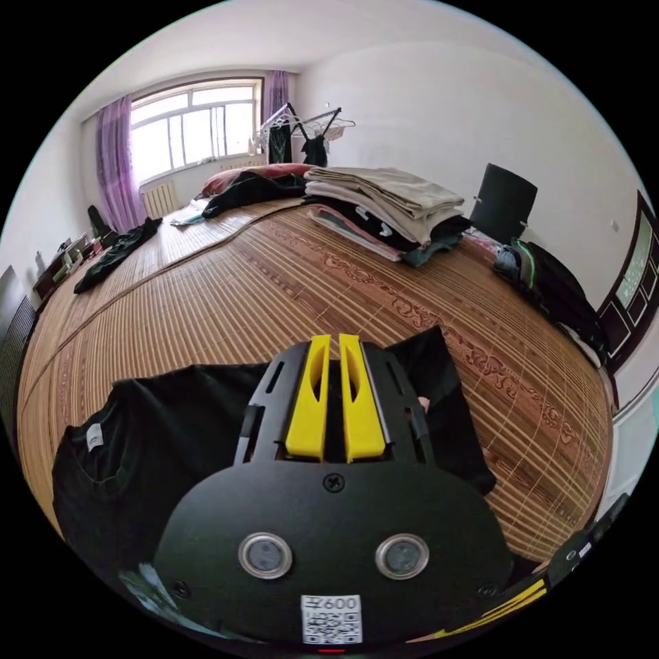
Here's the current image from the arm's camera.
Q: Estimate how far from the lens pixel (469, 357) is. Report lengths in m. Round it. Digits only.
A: 0.28
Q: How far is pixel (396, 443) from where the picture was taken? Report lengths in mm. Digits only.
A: 62
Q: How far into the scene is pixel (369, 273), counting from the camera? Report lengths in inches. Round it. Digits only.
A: 16
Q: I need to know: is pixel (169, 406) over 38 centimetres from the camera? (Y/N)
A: N
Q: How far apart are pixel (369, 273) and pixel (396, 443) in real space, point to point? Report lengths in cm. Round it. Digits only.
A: 38
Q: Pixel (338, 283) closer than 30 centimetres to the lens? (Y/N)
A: N
